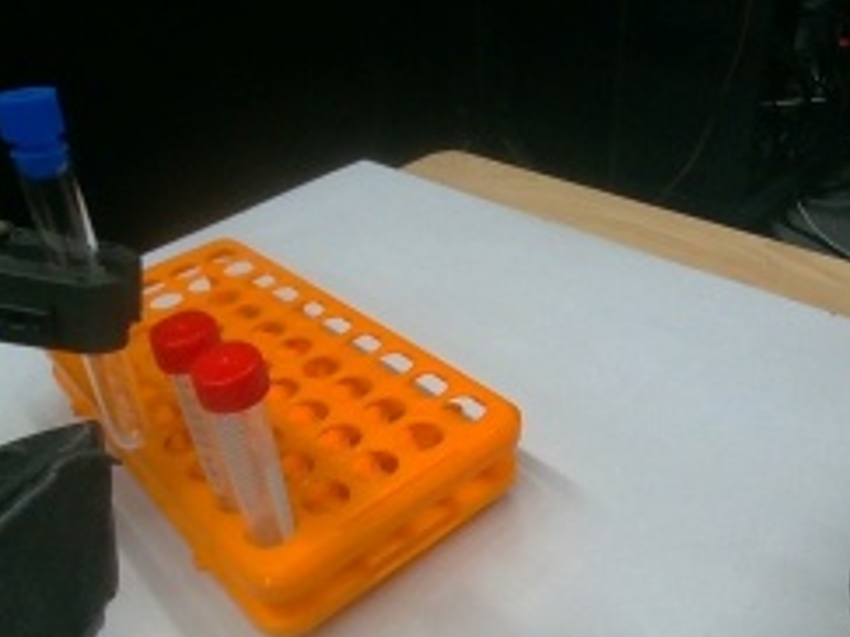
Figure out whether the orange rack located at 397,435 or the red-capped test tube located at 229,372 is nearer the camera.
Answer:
The red-capped test tube
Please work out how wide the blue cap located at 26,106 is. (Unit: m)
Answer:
0.016 meters
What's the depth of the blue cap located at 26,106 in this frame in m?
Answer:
0.197 meters
